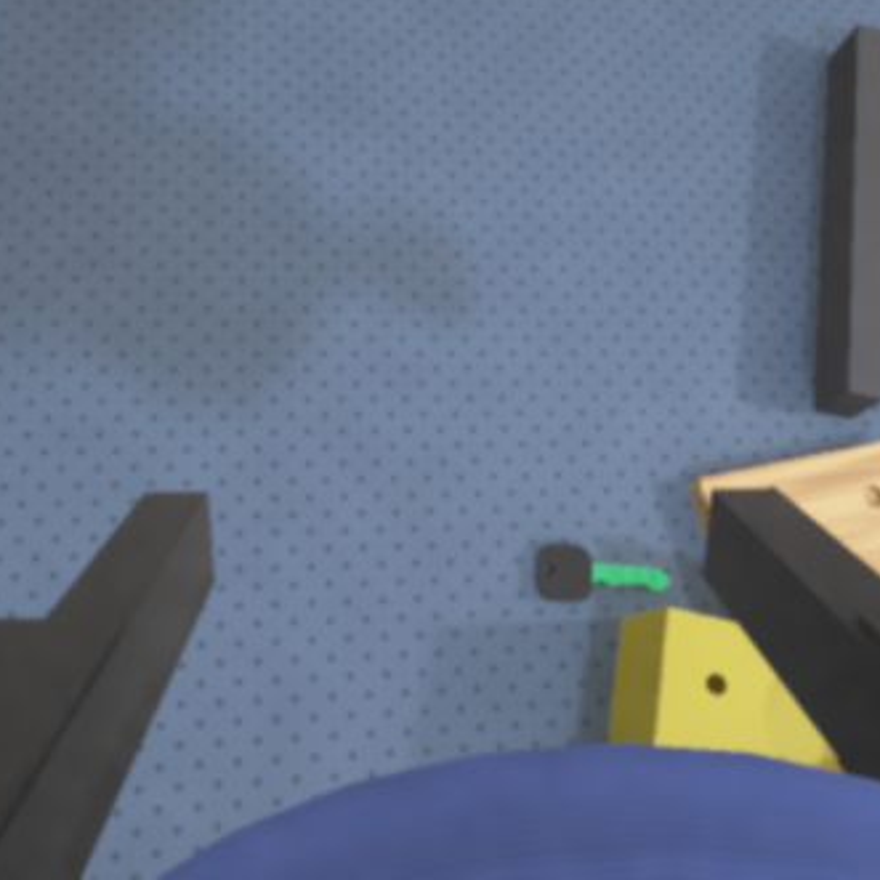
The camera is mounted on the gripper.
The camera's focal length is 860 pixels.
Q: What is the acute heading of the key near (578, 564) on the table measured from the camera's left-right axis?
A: about 3 deg
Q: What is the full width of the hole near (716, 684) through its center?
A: about 0.6 cm
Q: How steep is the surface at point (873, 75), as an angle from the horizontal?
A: about 0 deg
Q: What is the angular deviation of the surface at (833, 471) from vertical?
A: about 90 deg
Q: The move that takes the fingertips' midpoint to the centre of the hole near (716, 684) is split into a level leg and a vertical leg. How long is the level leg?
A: about 9.8 cm
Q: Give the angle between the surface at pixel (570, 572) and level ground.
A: about 0 deg
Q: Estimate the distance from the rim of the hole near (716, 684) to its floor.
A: about 1.1 cm
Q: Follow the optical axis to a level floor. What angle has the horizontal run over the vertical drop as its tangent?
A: about 19 deg
